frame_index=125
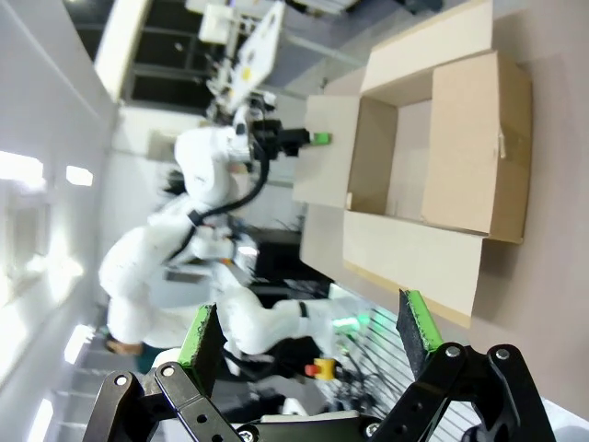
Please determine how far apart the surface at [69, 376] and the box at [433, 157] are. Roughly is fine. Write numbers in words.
four hundred fifty centimetres

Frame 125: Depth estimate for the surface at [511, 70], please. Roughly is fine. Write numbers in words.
thirty-five centimetres

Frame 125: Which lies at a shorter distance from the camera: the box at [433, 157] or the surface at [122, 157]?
the box at [433, 157]

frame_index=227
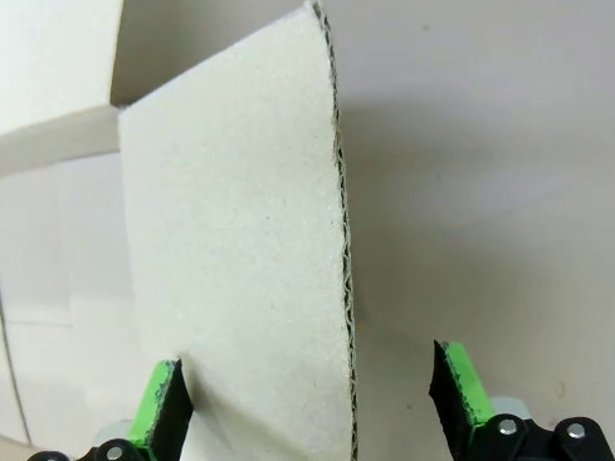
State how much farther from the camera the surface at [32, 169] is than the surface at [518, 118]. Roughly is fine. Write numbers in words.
seven centimetres

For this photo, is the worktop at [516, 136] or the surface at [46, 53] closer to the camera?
the surface at [46, 53]

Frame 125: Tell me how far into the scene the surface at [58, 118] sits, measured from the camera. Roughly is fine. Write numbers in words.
two hundred sixty-seven centimetres

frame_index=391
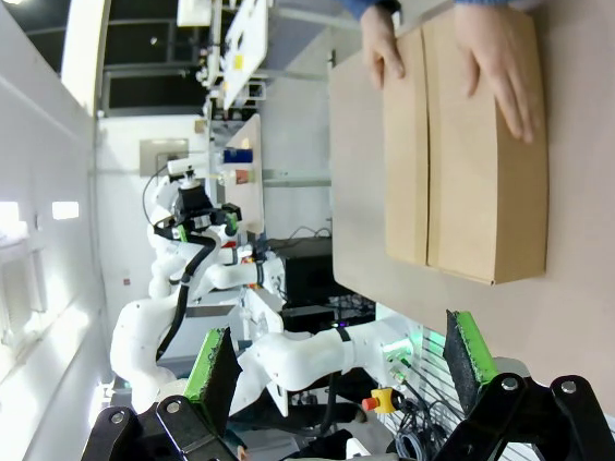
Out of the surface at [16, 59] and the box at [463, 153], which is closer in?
the box at [463, 153]

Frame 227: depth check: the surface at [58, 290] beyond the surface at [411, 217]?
yep

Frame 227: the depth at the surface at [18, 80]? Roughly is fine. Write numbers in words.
eighteen centimetres

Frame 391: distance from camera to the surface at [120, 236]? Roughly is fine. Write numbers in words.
five hundred seventy-one centimetres

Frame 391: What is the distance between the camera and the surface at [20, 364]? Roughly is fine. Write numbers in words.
two hundred eighteen centimetres

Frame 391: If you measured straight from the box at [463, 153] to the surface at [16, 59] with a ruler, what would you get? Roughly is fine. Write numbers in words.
three hundred thirty-four centimetres

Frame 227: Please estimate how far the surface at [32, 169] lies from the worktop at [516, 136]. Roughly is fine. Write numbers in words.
thirty-three centimetres

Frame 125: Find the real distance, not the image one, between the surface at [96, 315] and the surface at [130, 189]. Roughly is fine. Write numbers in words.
two hundred thirty-one centimetres

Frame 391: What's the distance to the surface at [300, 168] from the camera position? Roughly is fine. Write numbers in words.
three hundred forty-six centimetres

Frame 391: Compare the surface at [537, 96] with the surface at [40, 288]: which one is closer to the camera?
the surface at [537, 96]

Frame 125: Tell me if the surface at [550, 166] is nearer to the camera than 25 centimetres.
nope

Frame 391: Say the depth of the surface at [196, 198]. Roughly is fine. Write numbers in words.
seventy-seven centimetres

